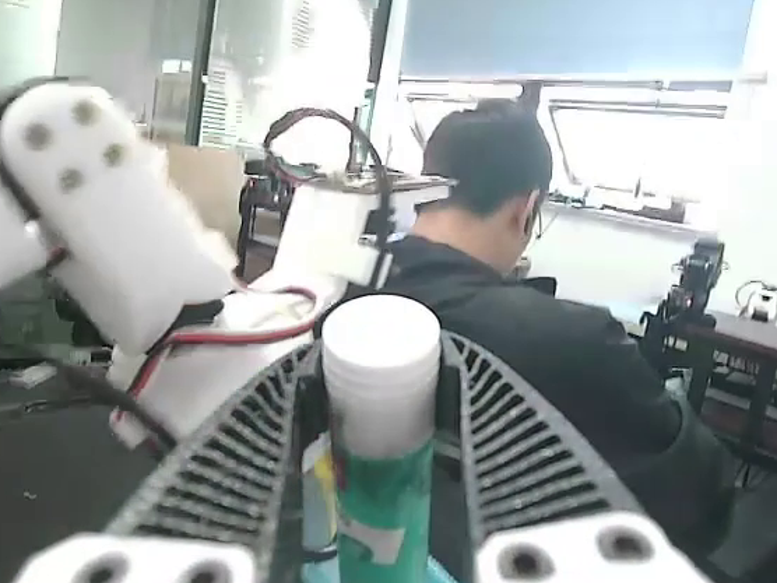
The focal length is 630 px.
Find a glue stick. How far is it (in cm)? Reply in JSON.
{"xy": [380, 339], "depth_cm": 11.7}
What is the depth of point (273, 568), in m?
0.079
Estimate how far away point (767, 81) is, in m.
2.232
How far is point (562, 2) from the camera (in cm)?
267.5
